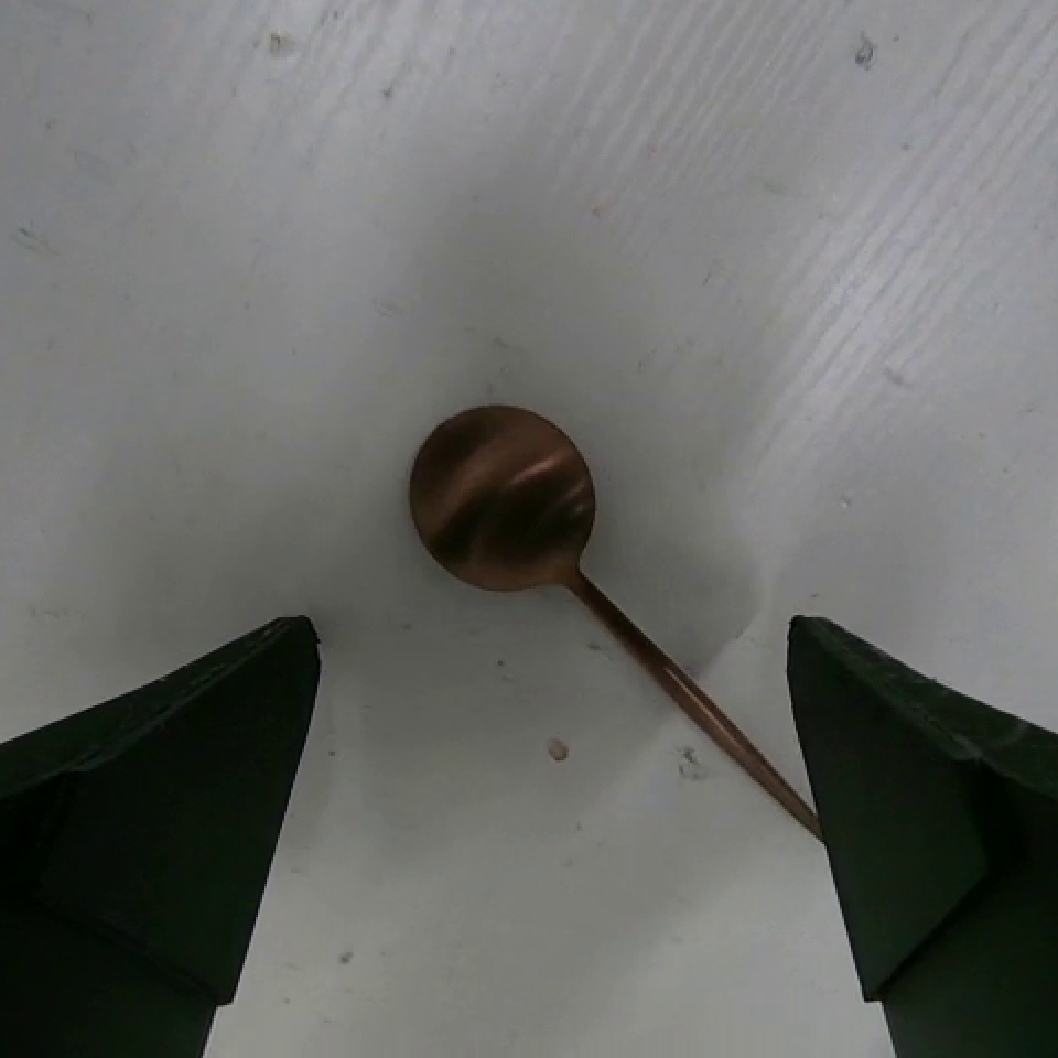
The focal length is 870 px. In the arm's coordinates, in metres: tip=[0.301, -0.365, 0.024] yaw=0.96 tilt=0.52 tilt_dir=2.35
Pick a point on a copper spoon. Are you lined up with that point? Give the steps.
Copper spoon: pixel (503, 497)
Spot straight below the gripper: (543, 618)
Error right in the image ≈ -0.006 m
Error up in the image ≈ 0.025 m
Image right, in the arm's axes = (cos(yaw), sin(yaw)) = (cos(0.96), sin(0.96)) = (0.574, 0.819)
Image up, in the arm's axes = (-sin(yaw), cos(yaw)) = (-0.819, 0.574)
Move = error right × image right + error up × image up = -0.006 × (0.574, 0.819) + 0.025 × (-0.819, 0.574) = (-0.024, 0.009) m
Goal = tip + move = (0.301, -0.365) + (-0.024, 0.009) = (0.277, -0.356) m
Distance to move = √((-0.024)² + 0.009²) = 0.026 m
Lined up (within 0.02 m)? 0.026 ≥ 0.02, so no
